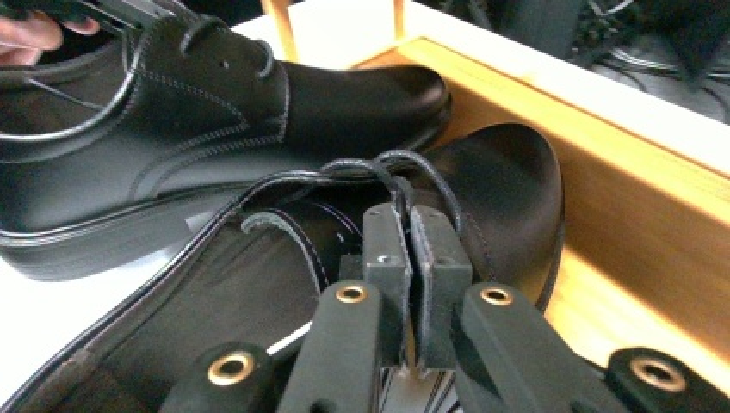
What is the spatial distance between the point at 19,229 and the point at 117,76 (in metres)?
0.084

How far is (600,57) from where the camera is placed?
159.3 cm

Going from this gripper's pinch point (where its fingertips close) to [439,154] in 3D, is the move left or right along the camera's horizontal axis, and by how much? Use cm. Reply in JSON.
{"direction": "right", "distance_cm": 3.1}

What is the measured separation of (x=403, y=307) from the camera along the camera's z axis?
79 mm

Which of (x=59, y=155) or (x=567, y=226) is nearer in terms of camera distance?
(x=59, y=155)

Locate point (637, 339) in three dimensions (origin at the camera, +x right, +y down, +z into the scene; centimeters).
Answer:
(14.8, 7.2, 20.0)

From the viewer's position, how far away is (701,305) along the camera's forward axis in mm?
208

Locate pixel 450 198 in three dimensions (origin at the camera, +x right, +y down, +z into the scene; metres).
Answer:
(0.032, -0.003, 0.138)

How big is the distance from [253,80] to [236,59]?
13 mm

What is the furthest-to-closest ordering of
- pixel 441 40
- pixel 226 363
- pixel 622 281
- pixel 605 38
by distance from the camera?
pixel 605 38 → pixel 441 40 → pixel 622 281 → pixel 226 363

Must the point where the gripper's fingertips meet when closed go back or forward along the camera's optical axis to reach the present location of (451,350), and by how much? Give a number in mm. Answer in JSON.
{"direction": "back", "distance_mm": 32}

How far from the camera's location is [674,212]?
0.814 feet

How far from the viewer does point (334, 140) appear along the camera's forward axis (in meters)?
0.212

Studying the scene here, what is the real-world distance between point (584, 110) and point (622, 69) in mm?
1568

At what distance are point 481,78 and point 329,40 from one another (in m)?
0.199

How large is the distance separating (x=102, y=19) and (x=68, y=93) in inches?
1.75

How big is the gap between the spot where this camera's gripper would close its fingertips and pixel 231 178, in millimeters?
115

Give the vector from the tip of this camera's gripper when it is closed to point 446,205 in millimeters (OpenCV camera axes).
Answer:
(22, -9, 27)

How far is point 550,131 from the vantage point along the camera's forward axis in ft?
1.018

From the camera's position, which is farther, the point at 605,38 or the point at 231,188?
the point at 605,38

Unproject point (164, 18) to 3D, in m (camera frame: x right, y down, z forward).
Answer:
(-0.090, -0.086, 0.168)

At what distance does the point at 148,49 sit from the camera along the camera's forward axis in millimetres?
160

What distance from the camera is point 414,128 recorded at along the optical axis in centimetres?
23.9

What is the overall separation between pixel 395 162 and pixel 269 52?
9.7cm

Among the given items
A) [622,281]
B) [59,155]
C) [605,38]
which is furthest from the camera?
[605,38]

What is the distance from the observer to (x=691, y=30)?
135.6 cm

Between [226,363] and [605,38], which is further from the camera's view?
[605,38]
